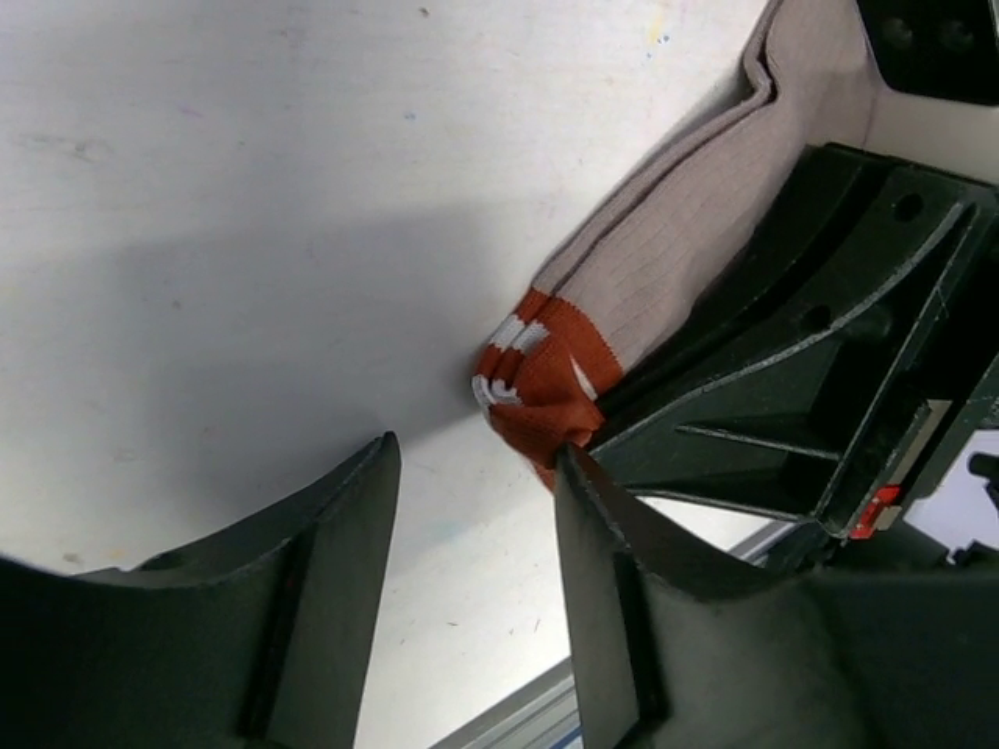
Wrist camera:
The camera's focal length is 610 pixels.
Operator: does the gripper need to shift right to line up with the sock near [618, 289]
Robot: yep
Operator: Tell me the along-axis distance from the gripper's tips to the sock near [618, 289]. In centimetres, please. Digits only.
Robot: 4
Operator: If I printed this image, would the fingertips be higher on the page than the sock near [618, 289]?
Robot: nope
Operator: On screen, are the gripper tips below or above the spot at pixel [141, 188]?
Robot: below
